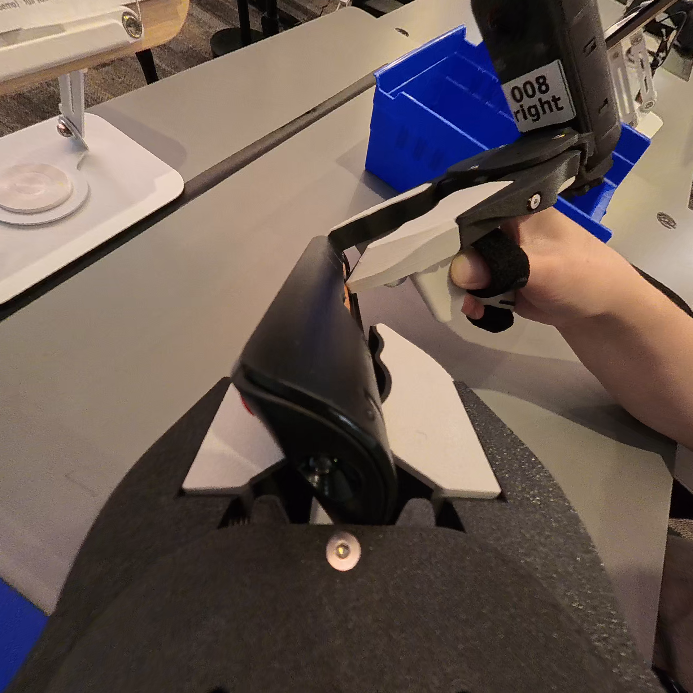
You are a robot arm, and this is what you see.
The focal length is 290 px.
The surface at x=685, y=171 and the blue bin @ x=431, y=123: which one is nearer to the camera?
The blue bin @ x=431, y=123
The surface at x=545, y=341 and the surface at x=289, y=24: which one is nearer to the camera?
The surface at x=545, y=341
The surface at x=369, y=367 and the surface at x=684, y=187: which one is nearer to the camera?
The surface at x=369, y=367
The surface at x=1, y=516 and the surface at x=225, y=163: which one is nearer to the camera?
The surface at x=1, y=516
